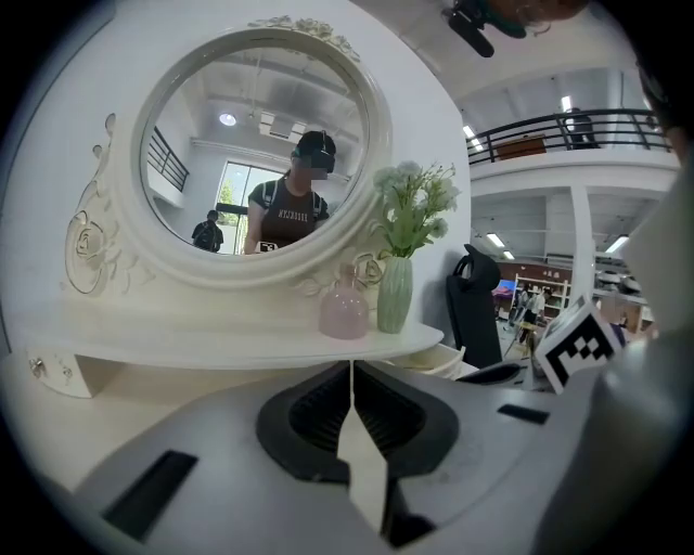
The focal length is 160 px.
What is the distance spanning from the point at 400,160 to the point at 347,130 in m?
0.166

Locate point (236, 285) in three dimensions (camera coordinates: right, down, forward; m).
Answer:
(-0.158, 0.012, 0.209)

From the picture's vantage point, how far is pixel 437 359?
0.269 metres

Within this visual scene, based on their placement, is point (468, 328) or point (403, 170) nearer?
point (403, 170)

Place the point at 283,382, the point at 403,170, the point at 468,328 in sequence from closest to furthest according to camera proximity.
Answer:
the point at 283,382 < the point at 403,170 < the point at 468,328

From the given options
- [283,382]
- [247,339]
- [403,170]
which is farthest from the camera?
[403,170]

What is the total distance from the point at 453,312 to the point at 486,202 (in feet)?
10.241

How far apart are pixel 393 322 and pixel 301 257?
0.584 ft

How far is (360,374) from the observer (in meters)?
0.090

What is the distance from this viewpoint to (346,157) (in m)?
0.298

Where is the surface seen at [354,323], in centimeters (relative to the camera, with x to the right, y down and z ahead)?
(0.9, 6.6, 22.6)

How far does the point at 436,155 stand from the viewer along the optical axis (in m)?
0.477

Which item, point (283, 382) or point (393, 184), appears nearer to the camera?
point (283, 382)

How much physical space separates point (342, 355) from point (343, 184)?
0.295 metres

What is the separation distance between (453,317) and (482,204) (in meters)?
3.218

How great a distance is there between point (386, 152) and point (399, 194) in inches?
6.80

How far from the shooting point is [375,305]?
311 millimetres

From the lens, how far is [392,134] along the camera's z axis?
31.7 centimetres

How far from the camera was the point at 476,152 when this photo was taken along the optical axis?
2.051 meters

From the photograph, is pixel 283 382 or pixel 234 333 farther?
pixel 234 333

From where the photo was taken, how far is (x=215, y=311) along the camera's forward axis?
0.671 ft

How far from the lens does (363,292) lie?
30.3 centimetres

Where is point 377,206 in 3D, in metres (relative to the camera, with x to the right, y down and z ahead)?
(0.060, -0.140, 0.307)
